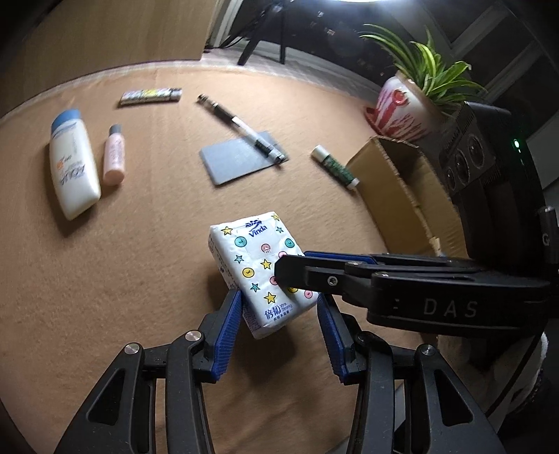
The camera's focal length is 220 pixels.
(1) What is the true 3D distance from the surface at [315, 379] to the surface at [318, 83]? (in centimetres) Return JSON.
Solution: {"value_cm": 56.1}
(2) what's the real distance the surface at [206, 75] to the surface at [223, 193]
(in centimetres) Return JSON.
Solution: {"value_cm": 23.9}
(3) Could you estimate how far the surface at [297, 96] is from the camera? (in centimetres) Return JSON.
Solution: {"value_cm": 32.6}
